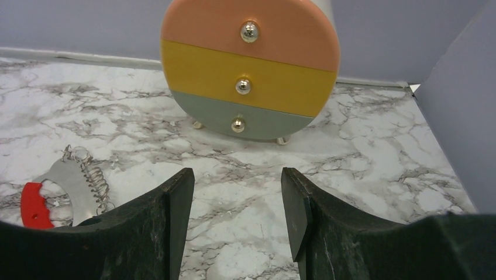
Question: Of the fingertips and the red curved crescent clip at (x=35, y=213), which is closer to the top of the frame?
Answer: The fingertips.

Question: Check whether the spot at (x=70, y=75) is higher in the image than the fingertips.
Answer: Yes.

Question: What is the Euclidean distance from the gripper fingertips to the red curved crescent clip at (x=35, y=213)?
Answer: Roughly 13.4 inches.

